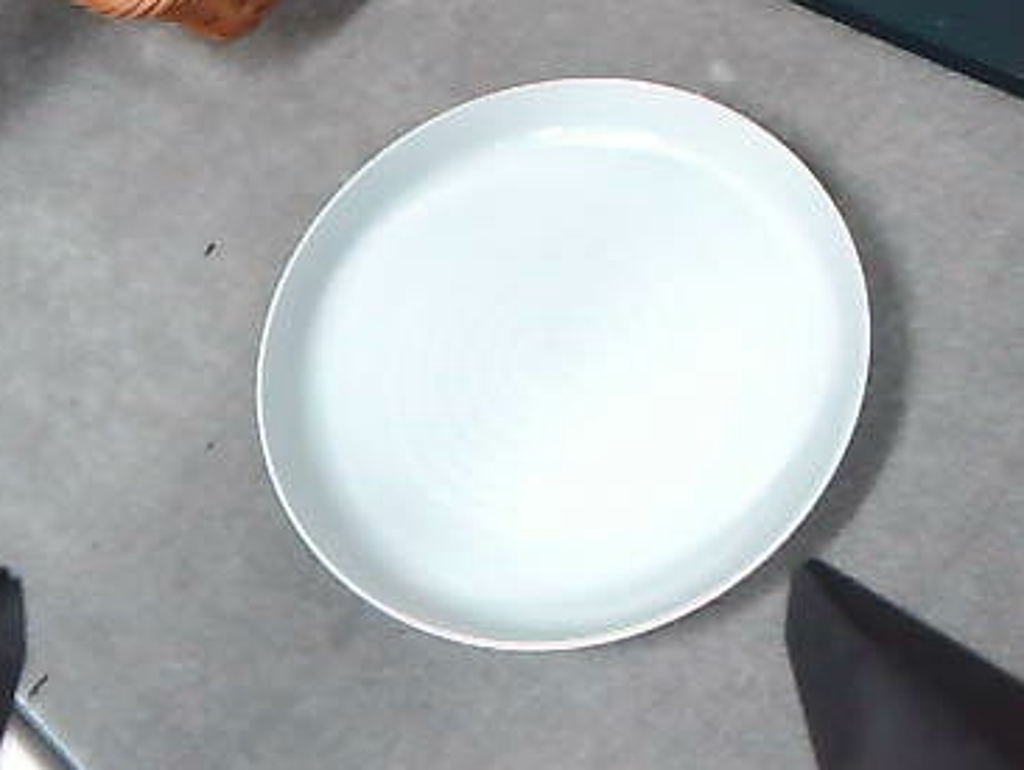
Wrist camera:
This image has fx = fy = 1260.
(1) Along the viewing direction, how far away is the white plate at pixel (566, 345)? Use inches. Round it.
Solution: 15 in
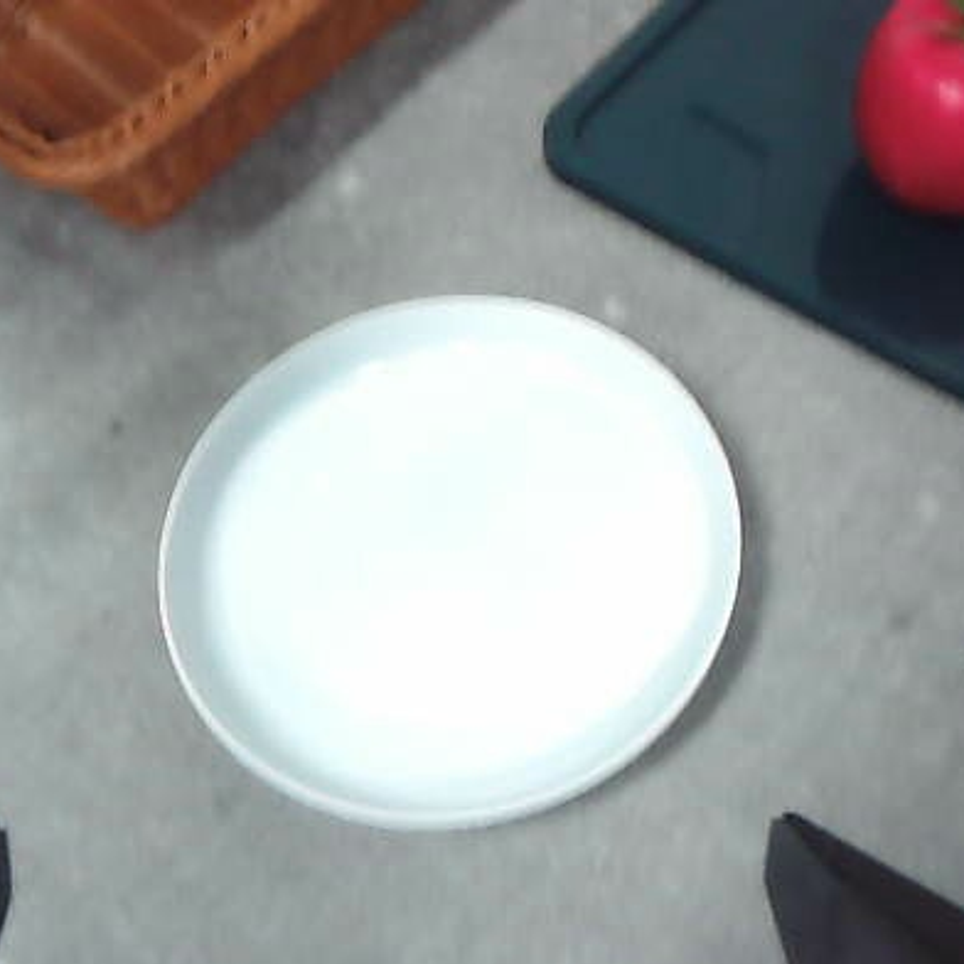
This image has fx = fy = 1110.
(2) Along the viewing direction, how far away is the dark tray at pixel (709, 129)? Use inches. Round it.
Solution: 17 in
